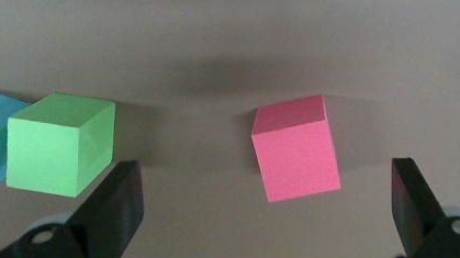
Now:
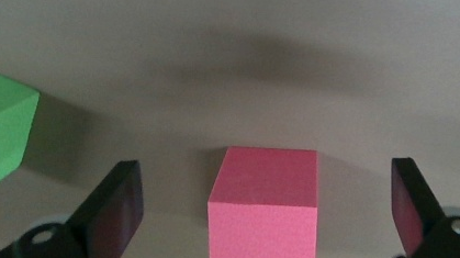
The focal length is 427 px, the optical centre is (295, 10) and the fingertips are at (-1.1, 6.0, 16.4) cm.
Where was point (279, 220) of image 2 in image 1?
[302, 135]
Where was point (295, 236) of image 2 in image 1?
[316, 143]
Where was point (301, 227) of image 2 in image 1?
[318, 136]
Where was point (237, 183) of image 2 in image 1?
[269, 122]
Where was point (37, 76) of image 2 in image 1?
[111, 92]
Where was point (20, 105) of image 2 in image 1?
[105, 112]
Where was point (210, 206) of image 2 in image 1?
[254, 138]
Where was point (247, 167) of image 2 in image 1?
[274, 114]
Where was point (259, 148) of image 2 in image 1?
[280, 103]
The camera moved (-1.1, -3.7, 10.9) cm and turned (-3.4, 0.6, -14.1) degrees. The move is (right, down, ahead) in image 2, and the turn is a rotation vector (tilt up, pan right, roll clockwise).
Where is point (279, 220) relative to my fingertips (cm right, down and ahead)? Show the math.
Same point in image 1: (302, 135)
Lens distortion: small
Corrected for the turn = (302, 135) rotated by (3.4, -0.6, 14.1) degrees = (270, 106)
Disparity in y = 106 − 220 = -114 px
Pixels from centre = 106 − 10 = 96 px
Depth = (focal length × move down − pixels from centre × move ahead) / disparity = (427 × (-3.7) − 96 × 10.9) / (-114) = (-1579.9 − 1046.4) / (-114) = -2626.3 / (-114) = 23.0 cm
Right of the camera = (x − centre x) × depth / focal length = (279 − 295) × 23.0 / 427 = -0.9 cm
Down from the camera = (y − centre y) × depth / focal length = (220 − 10) × 23.0 / 427 = 11.3 cm
From the fingertips = (right, down, depth) − fingertips = (-0.9, 11.3, 23.0) − (-1.1, 6.0, 16.4) = (0.2, 5.3, 6.6) cm
If I closed now, would that point be between the fingertips? no
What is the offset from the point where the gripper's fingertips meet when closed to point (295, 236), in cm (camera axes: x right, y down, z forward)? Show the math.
Same point in image 1: (316, 143)
Lens distortion: small
Corrected for the turn = (316, 143) rotated by (3.4, -0.6, 14.1) degrees = (282, 116)
Disparity in y = 116 − 236 = -120 px
Pixels from centre = 116 − 10 = 106 px
Depth = (focal length × move down − pixels from centre × move ahead) / disparity = (427 × (-3.7) − 106 × 10.9) / (-120) = (-1579.9 − 1155.4) / (-120) = -2735.3 / (-120) = 22.8 cm
Right of the camera = (x − centre x) × depth / focal length = (295 − 295) × 22.8 / 427 = 0.0 cm
Down from the camera = (y − centre y) × depth / focal length = (236 − 10) × 22.8 / 427 = 12.1 cm
From the fingertips = (right, down, depth) − fingertips = (0.0, 12.1, 22.8) − (-1.1, 6.0, 16.4) = (1.1, 6.1, 6.4) cm
If I closed now, would that point be between the fingertips? no
